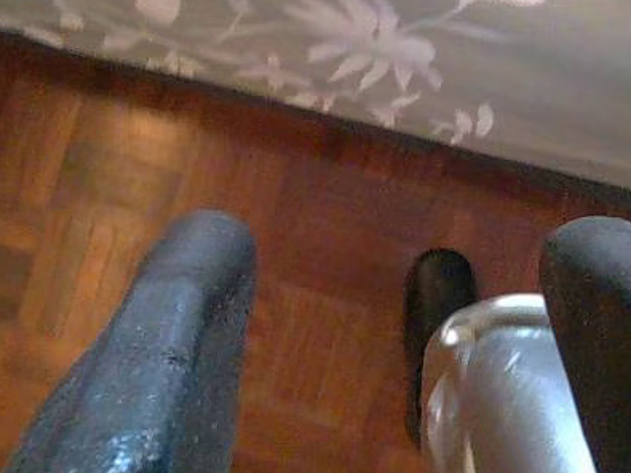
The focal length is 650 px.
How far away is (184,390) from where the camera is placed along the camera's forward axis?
0.206 feet

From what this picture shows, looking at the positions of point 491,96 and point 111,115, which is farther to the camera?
point 111,115

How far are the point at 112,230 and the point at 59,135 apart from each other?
11.9 centimetres

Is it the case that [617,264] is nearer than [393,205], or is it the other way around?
[617,264]

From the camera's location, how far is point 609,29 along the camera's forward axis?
261 millimetres

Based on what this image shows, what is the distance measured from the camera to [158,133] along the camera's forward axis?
68.3 centimetres

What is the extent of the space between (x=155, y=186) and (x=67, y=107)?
13.0 centimetres

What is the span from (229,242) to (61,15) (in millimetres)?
380

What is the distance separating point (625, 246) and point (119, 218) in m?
0.66

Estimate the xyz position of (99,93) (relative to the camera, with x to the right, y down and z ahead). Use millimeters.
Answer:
(-229, -152, 690)

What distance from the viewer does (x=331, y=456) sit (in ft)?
2.24

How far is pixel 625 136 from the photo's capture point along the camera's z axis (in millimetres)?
334

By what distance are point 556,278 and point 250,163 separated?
58.8cm

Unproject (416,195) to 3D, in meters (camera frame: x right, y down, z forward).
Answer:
(0.103, -0.042, 0.656)

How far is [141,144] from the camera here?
27.00 inches

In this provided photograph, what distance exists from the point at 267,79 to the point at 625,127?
221 mm

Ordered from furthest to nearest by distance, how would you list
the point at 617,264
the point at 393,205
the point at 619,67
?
the point at 393,205
the point at 619,67
the point at 617,264

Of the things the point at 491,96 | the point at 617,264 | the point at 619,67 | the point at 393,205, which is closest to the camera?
the point at 617,264

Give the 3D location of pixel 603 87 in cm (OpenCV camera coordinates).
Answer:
(13.9, -7.2, 29.8)

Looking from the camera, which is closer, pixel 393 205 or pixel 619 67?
pixel 619 67

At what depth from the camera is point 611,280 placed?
0.08 m

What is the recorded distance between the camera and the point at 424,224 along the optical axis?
657 millimetres

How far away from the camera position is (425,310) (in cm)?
62.1
